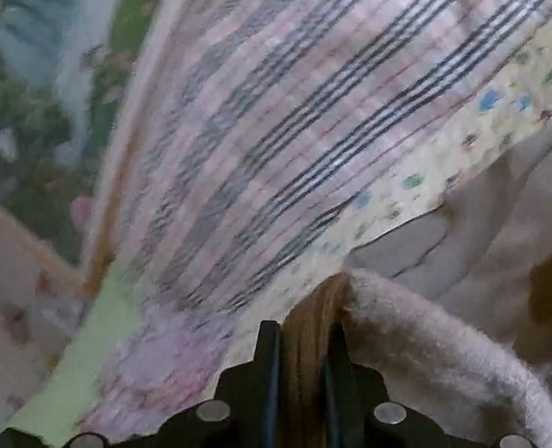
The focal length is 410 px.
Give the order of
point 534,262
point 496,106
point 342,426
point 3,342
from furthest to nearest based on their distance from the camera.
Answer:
point 3,342 > point 496,106 > point 534,262 > point 342,426

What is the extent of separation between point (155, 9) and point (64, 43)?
320mm

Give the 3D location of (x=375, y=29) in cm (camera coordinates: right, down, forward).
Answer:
(12.0, -24.0, 46.0)

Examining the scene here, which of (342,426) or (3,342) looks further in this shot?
(3,342)

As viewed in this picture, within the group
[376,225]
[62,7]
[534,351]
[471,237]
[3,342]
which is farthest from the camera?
[3,342]

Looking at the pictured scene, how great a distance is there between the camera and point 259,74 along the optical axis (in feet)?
1.792

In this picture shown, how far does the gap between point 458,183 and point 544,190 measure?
168mm

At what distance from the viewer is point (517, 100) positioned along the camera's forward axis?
0.381 m

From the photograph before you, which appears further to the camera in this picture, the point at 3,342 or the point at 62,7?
the point at 3,342

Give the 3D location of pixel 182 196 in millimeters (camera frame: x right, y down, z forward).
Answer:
(-170, -50, 742)

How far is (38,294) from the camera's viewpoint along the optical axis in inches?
78.00

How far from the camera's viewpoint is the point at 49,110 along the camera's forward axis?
107.4 centimetres

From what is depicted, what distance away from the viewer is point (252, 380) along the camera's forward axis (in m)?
0.092

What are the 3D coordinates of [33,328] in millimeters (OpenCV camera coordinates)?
(-1650, 698, 2387)

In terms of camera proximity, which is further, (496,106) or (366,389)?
(496,106)

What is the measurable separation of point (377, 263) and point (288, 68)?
280 mm

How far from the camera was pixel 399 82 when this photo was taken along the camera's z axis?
0.501 meters

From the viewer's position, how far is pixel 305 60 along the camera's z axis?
512mm

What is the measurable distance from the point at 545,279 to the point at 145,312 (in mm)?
901

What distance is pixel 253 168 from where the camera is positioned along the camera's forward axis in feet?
2.144

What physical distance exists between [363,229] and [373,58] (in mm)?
230

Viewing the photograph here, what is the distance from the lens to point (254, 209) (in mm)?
710

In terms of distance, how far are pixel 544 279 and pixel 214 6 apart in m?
0.602
